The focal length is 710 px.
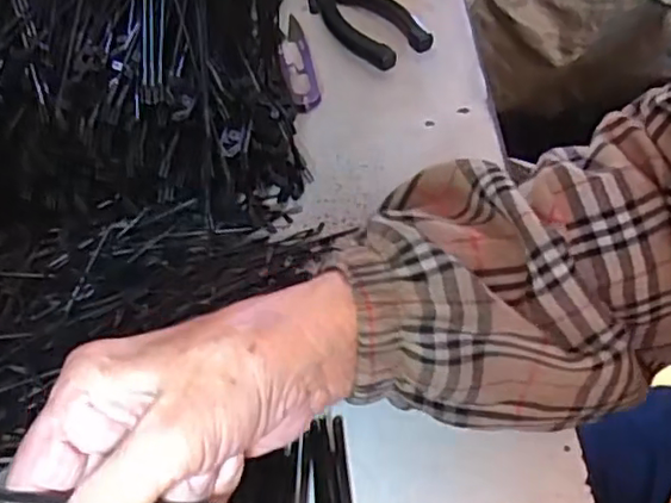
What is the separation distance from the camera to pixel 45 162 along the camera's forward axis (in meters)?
0.382

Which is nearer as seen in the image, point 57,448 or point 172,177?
point 57,448

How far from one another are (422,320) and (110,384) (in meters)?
0.113

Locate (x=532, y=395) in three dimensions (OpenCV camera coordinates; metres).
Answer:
(0.079, 0.057, 0.283)

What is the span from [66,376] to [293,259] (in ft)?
0.494

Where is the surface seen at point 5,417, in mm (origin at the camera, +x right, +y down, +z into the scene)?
(-155, 78, 340)

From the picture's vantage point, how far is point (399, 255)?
26.7 cm

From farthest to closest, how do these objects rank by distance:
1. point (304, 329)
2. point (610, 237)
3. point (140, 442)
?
1. point (610, 237)
2. point (304, 329)
3. point (140, 442)

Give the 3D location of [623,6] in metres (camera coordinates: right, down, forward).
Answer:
(0.306, -0.260, 0.749)

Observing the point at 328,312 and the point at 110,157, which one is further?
the point at 110,157

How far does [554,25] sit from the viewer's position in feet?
2.621

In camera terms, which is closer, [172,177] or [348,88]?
[172,177]

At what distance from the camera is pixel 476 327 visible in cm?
25.7

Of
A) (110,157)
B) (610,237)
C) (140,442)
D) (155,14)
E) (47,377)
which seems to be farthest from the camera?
(155,14)

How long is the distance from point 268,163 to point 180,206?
54mm

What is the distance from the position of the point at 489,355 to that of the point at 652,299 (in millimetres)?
81

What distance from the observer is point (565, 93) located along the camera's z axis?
88.9 cm

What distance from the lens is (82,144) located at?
37.7 centimetres

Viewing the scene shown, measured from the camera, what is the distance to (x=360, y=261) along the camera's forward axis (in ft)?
0.875

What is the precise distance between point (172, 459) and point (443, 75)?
12.77 inches

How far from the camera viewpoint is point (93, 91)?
0.393 metres

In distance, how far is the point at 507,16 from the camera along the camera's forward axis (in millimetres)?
801

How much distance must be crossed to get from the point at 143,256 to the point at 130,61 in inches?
4.44
